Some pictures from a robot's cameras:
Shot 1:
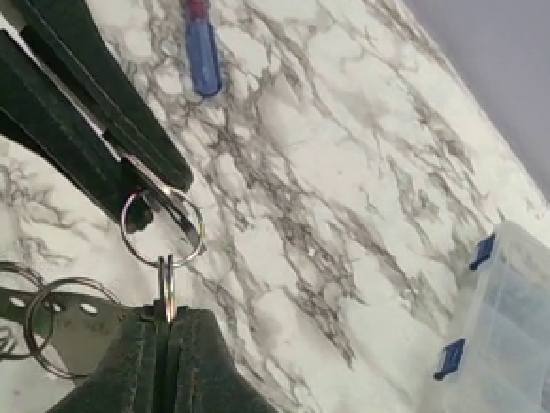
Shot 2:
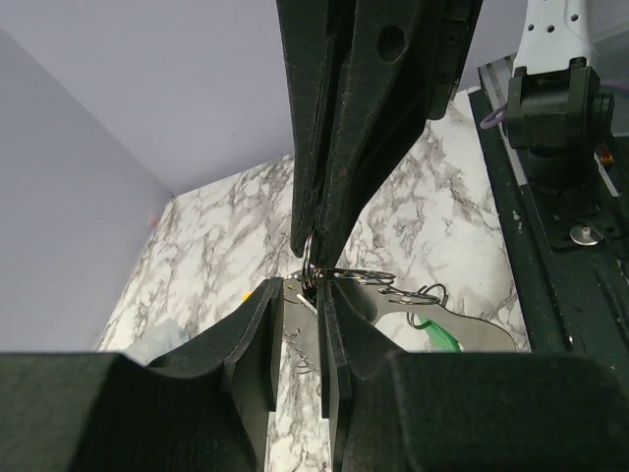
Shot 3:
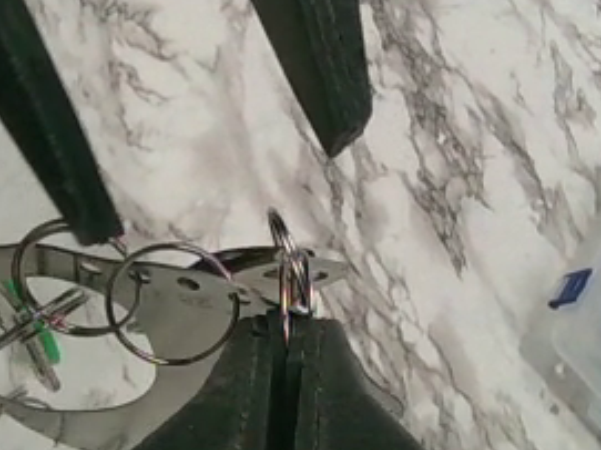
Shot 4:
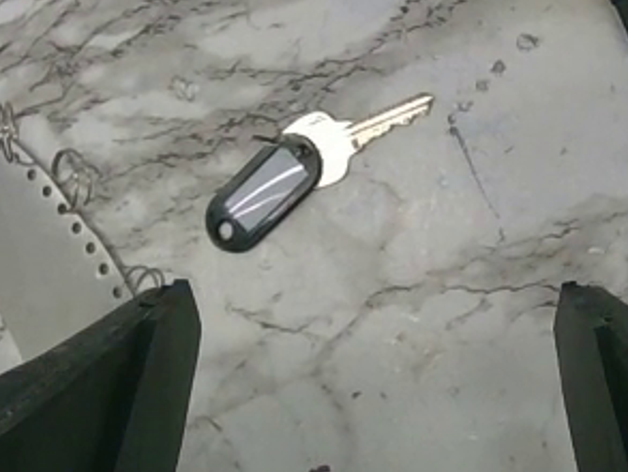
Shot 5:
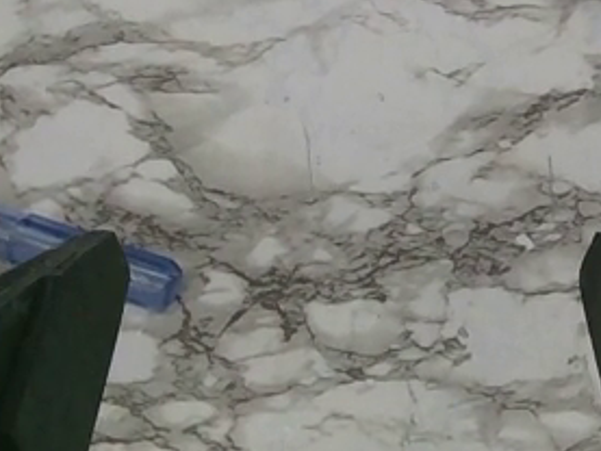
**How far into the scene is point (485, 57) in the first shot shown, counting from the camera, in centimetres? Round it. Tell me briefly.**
It's roughly 78 centimeters from the lens.

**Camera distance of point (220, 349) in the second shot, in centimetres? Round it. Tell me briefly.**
It's roughly 8 centimeters from the lens.

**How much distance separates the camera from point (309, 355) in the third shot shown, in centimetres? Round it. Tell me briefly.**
Maybe 12 centimeters.

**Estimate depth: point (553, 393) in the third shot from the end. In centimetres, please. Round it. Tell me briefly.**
54 centimeters from the camera.

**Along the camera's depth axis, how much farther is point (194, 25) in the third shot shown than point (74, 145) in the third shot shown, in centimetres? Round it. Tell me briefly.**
37 centimeters behind.

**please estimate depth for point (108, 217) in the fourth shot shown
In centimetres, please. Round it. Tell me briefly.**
Roughly 31 centimeters.

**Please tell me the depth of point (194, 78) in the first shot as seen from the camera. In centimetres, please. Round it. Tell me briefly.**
Looks like 59 centimeters.

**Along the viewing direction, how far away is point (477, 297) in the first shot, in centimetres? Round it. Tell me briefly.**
Roughly 56 centimeters from the viewpoint.

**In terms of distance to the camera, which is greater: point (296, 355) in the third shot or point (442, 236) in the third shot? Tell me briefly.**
Point (442, 236) in the third shot is further.

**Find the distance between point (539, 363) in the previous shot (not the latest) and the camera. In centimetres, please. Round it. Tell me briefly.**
It's 25 centimeters away.

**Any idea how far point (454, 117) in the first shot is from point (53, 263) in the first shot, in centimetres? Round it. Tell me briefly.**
My estimate is 45 centimeters.

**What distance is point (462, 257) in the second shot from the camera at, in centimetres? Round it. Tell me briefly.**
Maybe 45 centimeters.

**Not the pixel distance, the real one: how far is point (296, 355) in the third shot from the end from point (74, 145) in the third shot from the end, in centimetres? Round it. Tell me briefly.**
approx 4 centimeters

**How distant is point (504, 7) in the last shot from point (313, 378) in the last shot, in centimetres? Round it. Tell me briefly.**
That's roughly 20 centimeters.

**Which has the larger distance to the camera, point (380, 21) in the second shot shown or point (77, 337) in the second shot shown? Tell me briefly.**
That's point (77, 337) in the second shot shown.

